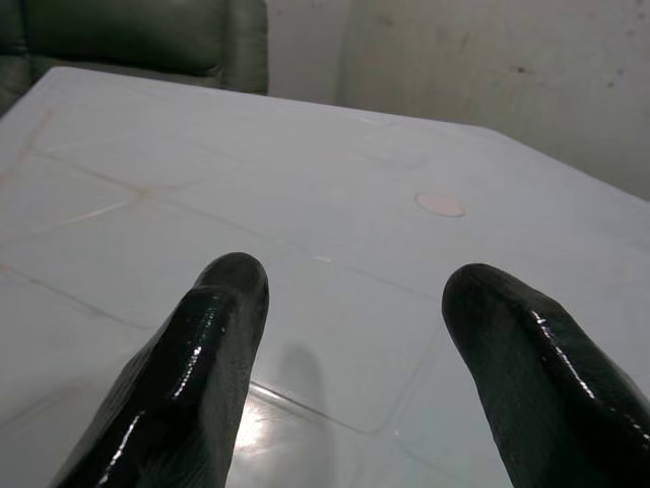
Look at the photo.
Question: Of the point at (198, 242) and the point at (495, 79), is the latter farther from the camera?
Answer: Yes.

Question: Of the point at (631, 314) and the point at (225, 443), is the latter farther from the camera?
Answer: No.

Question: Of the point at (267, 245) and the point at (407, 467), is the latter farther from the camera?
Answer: No.

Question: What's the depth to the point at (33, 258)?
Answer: 22.7 centimetres.

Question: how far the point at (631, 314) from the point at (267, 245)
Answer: 27.3 centimetres.

